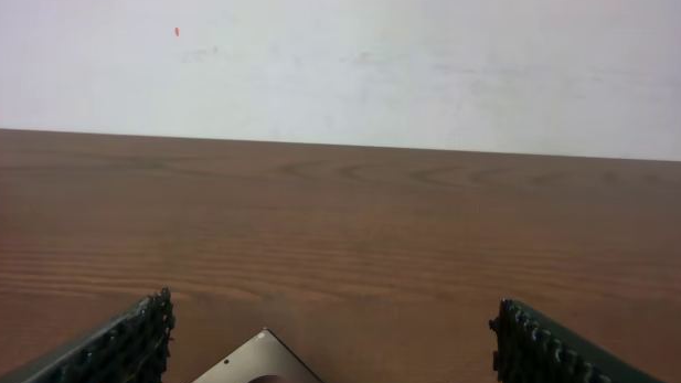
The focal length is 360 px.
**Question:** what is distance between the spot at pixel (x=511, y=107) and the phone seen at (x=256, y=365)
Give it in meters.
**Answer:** 0.568

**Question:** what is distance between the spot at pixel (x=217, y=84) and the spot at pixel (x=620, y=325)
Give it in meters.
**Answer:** 0.575

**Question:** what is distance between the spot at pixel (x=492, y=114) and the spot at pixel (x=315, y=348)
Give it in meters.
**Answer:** 0.506

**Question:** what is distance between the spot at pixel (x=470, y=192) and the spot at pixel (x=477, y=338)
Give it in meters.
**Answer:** 0.261

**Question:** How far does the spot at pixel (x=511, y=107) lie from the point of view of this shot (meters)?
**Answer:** 0.610

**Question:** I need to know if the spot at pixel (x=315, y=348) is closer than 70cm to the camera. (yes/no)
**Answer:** yes

